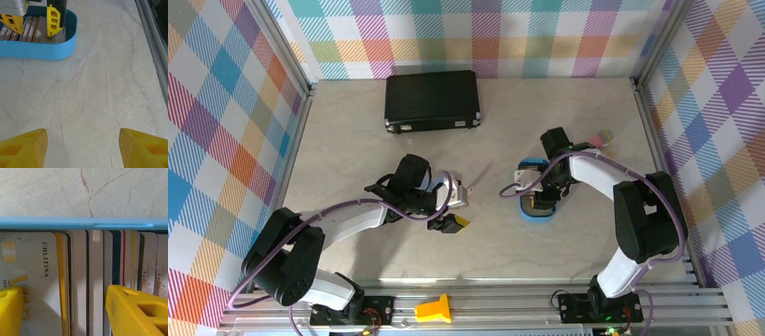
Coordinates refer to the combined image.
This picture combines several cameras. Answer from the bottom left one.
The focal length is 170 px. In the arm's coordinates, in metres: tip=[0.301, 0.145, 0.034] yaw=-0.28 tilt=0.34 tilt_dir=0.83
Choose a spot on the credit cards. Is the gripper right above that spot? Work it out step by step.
Credit cards: at (12, 265)
Spot straight below the gripper: (65, 295)
Error right in the picture ≈ -0.028 m
Error up in the picture ≈ 0.018 m
Picture right, in the arm's axes = (cos(yaw), sin(yaw)) = (cos(-0.28), sin(-0.28)) = (0.961, -0.276)
Picture up, in the arm's axes = (-sin(yaw), cos(yaw)) = (0.276, 0.961)
Move = error right × picture right + error up × picture up = -0.028 × (0.961, -0.276) + 0.018 × (0.276, 0.961) = (-0.022, 0.025) m
New position = tip + move = (0.301, 0.145) + (-0.022, 0.025) = (0.279, 0.170) m
Length of the move = √((-0.022)² + 0.025²) = 0.033 m
Lined up (within 0.02 m)? 0.033 ≥ 0.02, so no
